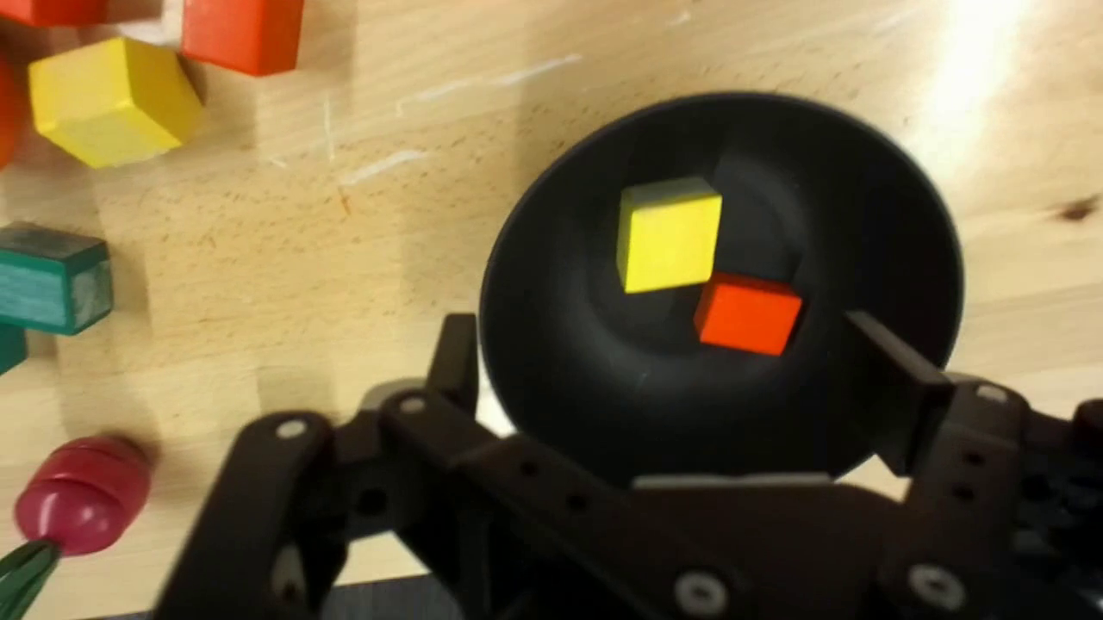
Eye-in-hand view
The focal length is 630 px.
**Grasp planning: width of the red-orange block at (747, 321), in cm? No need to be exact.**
about 4 centimetres

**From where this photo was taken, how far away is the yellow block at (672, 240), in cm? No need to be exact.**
about 23 centimetres

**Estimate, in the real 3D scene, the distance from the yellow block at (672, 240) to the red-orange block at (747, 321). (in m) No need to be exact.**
about 0.06 metres

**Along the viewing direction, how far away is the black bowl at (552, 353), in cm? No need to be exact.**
about 28 centimetres

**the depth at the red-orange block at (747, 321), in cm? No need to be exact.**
about 27 centimetres

